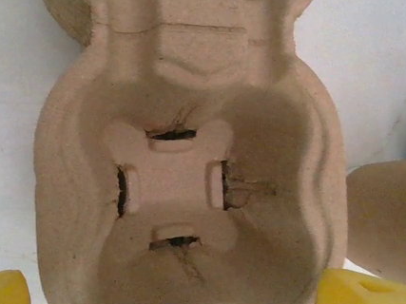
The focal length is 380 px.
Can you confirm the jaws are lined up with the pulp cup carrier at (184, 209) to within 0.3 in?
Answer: no
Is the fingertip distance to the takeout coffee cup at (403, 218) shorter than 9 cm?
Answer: no
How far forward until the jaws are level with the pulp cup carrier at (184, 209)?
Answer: About 0.064 m.
